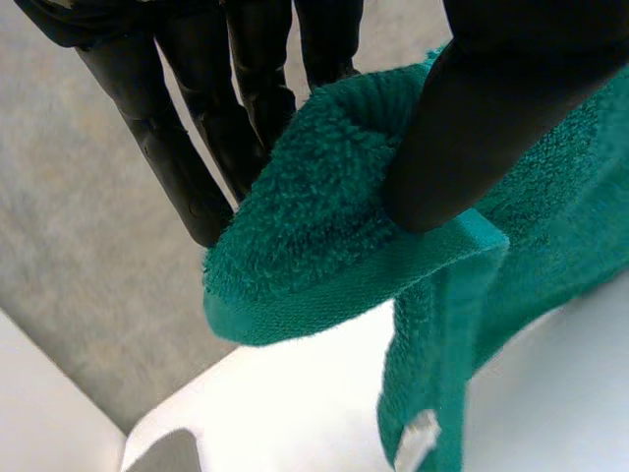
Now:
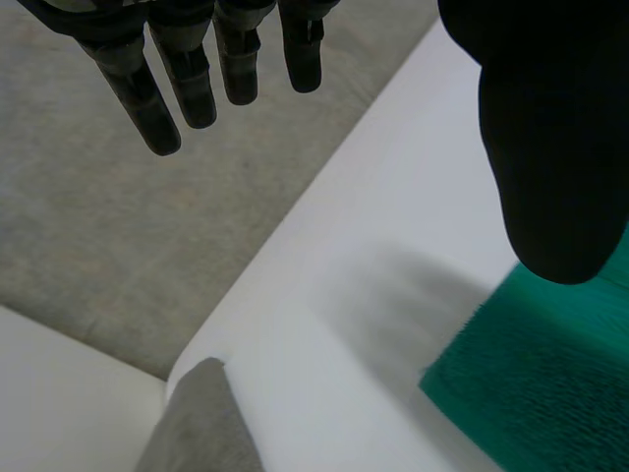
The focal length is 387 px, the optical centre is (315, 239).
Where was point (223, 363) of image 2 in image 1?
[196, 437]
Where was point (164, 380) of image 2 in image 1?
[126, 433]
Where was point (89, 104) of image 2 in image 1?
[159, 187]
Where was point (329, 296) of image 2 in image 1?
[307, 410]
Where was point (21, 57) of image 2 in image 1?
[124, 141]
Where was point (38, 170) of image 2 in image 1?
[98, 225]
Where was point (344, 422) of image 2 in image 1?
out of view
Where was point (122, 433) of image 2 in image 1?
out of view
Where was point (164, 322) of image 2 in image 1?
[146, 378]
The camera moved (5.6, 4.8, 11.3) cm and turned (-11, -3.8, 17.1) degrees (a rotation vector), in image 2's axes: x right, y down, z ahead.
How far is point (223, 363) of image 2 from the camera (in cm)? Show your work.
Match in image 1: (196, 437)
Lens distortion: small
Corrected for the turn = (196, 437) rotated by (11, 3.8, -17.1) degrees = (278, 369)
Shift in x = 278 - 223 = 55 px
Pixels from centre = 278 - 315 = -37 px
Depth = (focal length * move right - pixels from centre * move ahead) / shift = (387 * 5.6 - (-37) * 11.3) / 55 = (2167.2 - (-418.1)) / 55 = 2585.3 / 55 = 47.0 cm
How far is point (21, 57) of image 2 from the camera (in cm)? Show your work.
Match in image 1: (124, 141)
Lens distortion: small
Corrected for the turn = (124, 141) rotated by (11, 3.8, -17.1) degrees = (114, 123)
Shift in x = 114 - 21 = 93 px
Pixels from centre = 114 - 315 = -201 px
Depth = (focal length * move right - pixels from centre * move ahead) / shift = (387 * 5.6 - (-201) * 11.3) / 93 = (2167.2 - (-2271.3)) / 93 = 4438.5 / 93 = 47.7 cm
